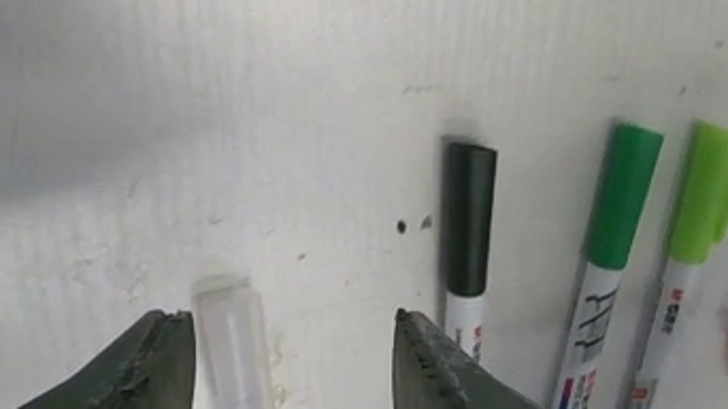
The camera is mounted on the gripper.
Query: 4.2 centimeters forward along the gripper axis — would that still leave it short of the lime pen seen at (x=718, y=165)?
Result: Yes.
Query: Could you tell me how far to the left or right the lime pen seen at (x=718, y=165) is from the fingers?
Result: Something like 12.2 centimeters right.
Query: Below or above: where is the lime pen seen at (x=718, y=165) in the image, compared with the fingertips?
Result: The lime pen seen at (x=718, y=165) appears above the fingertips in the image.
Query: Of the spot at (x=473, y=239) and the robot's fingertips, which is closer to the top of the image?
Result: The spot at (x=473, y=239) is closer to the top edge than the robot's fingertips.
